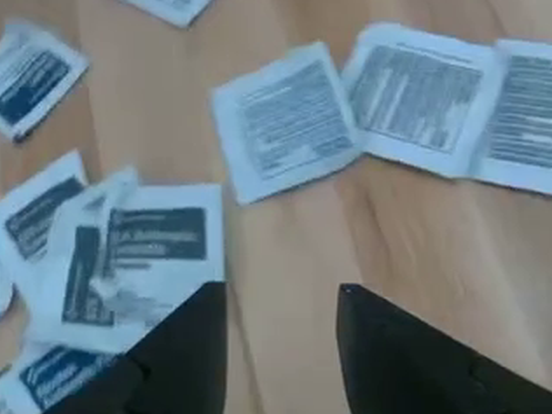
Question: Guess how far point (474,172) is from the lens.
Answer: Looking through the camera, point (474,172) is about 8in away.

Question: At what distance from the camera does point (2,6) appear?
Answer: The camera is separated from point (2,6) by 10in.

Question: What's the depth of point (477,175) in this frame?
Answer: The distance from the camera to point (477,175) is 8in.

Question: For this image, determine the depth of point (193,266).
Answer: Measured from the camera, point (193,266) is 8in away.

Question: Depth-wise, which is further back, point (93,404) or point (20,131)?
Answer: Given point (93,404) and point (20,131), the farther one from the lens is point (20,131).

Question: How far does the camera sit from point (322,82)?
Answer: From the lens, point (322,82) is about 8in away.

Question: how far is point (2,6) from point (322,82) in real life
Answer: Going straight from point (322,82) to point (2,6) covers 7in.

